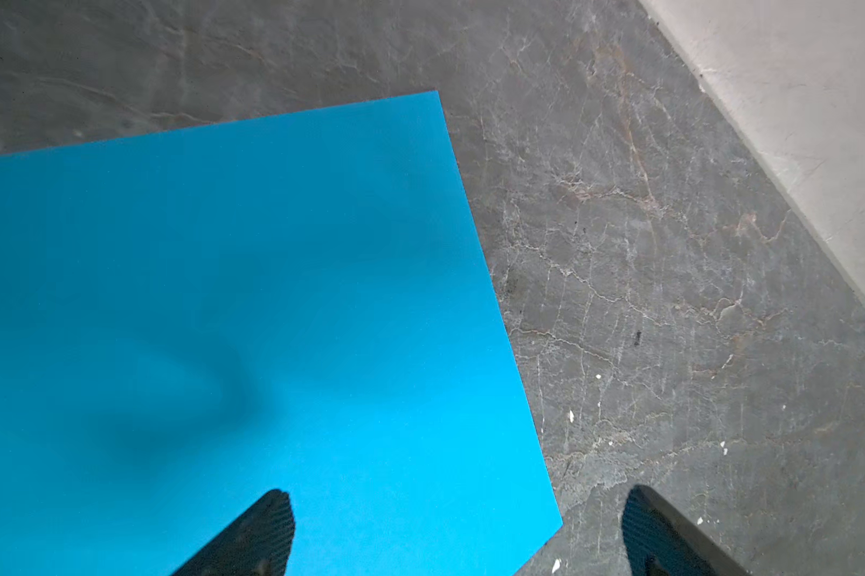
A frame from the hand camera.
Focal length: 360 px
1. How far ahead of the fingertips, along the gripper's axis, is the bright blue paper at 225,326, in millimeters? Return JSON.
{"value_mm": 35}
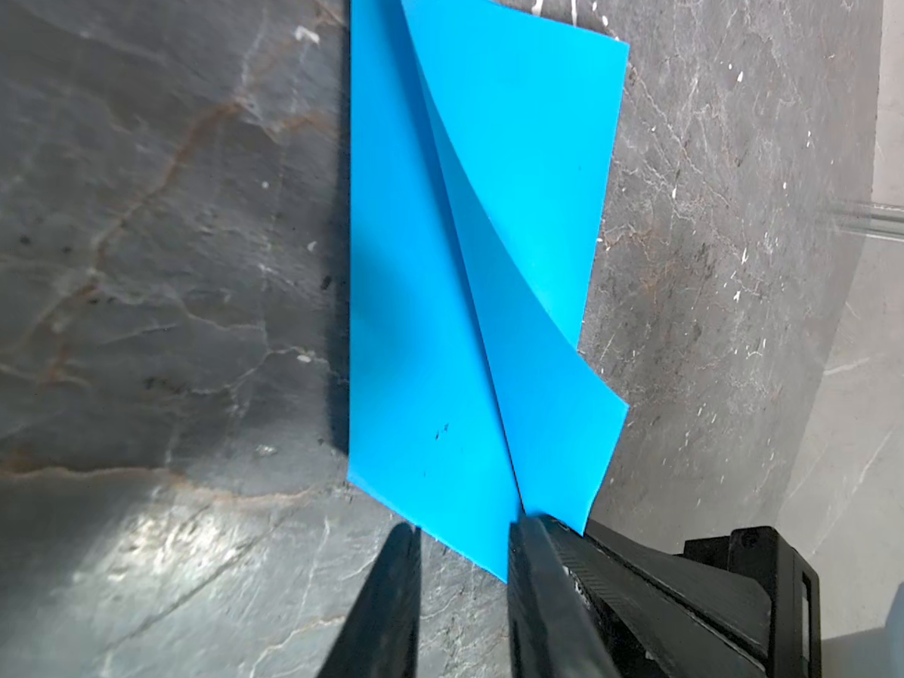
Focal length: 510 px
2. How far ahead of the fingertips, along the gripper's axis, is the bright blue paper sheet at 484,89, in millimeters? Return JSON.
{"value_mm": 68}
